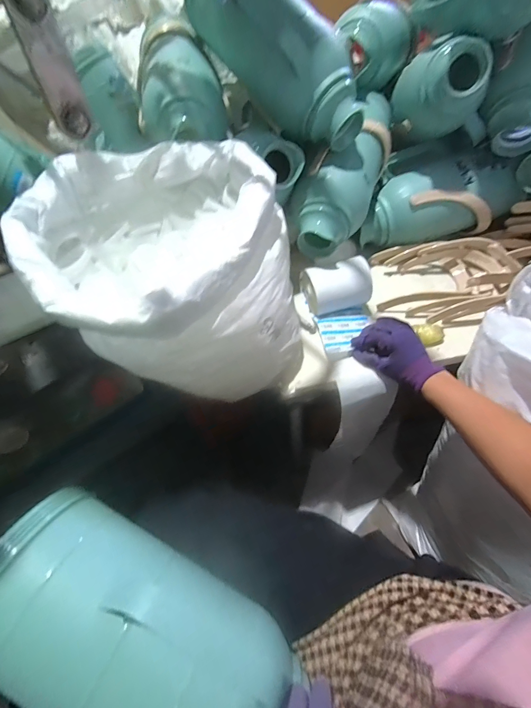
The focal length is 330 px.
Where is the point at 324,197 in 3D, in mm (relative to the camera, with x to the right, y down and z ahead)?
(104, -275, 575)

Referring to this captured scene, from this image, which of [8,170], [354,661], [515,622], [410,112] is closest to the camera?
[515,622]

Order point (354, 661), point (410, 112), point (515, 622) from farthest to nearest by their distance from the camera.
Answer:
point (410, 112) > point (354, 661) > point (515, 622)

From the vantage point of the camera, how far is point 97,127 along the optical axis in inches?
23.82

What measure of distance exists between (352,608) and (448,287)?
0.605m

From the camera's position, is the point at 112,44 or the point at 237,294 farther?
the point at 112,44

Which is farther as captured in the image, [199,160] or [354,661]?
[199,160]

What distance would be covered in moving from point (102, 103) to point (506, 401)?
83.5 centimetres

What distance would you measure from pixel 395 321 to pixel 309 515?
14.08 inches

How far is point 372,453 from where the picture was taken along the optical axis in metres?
0.926

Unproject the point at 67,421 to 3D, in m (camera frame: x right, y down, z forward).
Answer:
(-0.318, 0.109, 0.525)

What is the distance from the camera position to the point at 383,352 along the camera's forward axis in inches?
21.54

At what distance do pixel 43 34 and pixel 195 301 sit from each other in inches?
9.37

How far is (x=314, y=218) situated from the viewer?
0.585 metres

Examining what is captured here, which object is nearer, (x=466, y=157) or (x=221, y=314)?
(x=221, y=314)

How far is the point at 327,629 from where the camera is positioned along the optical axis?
380 millimetres

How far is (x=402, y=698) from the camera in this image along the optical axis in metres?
0.218

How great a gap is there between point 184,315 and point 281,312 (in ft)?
0.565

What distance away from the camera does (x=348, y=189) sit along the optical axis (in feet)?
1.886

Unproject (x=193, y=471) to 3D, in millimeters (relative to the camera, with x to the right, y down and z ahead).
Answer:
(-140, 229, 635)

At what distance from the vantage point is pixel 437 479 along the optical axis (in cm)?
66.9

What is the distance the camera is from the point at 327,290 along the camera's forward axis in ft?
1.952

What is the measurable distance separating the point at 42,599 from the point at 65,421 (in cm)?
28.4
